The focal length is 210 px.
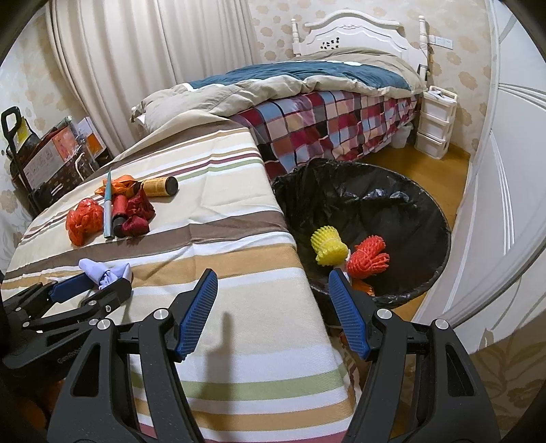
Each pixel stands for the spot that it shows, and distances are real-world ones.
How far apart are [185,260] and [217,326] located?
65 mm

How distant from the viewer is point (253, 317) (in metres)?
0.124

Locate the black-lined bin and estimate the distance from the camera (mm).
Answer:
(423,218), 274 mm

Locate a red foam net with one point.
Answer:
(370,260)

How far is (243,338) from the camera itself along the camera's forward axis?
0.375ft

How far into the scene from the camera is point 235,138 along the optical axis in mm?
329

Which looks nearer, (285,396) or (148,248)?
(285,396)

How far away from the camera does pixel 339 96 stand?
68.2 centimetres

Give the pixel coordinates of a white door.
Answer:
(504, 177)

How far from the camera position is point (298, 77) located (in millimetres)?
581

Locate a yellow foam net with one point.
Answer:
(327, 246)

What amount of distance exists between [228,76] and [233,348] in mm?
1317

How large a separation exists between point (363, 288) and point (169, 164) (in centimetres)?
37.6

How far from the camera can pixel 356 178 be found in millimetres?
362

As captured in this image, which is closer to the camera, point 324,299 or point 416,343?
point 416,343

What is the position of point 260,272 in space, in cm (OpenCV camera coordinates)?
(-1.0, 3.7, 14.7)

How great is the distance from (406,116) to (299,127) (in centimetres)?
111.9

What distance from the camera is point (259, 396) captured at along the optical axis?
8.7cm

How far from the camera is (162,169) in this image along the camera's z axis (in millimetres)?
299

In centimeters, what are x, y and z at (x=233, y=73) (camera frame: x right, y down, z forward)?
(-30.5, -110.5, 129.1)

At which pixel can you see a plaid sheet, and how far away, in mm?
(324, 123), 689 mm

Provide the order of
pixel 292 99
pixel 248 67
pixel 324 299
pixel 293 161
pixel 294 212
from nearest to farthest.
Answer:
pixel 324 299, pixel 294 212, pixel 292 99, pixel 293 161, pixel 248 67

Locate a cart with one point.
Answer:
(44, 159)
